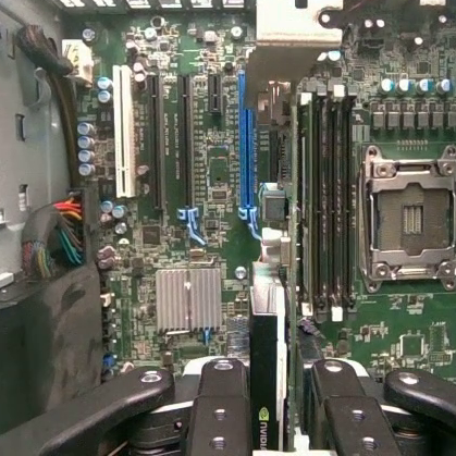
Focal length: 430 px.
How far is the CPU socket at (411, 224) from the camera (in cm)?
30.0
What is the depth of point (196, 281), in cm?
29.4
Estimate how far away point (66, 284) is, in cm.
22.8
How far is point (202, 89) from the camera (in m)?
0.29
